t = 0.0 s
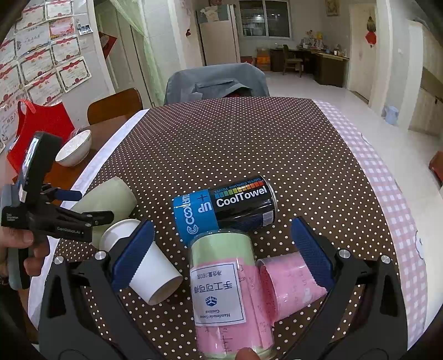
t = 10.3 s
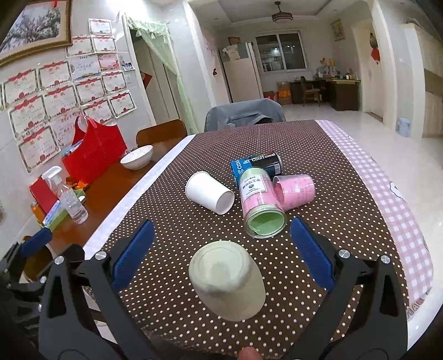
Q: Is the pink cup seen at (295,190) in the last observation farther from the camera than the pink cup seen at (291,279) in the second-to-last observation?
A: Yes.
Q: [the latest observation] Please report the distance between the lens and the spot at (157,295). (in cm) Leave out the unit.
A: 20.2
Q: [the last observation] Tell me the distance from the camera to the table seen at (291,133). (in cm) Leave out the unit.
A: 62.1
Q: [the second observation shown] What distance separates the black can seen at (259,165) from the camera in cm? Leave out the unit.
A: 36.4
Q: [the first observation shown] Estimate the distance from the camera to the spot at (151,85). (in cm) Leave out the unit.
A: 192.5
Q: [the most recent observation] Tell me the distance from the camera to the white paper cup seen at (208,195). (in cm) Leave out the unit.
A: 32.5
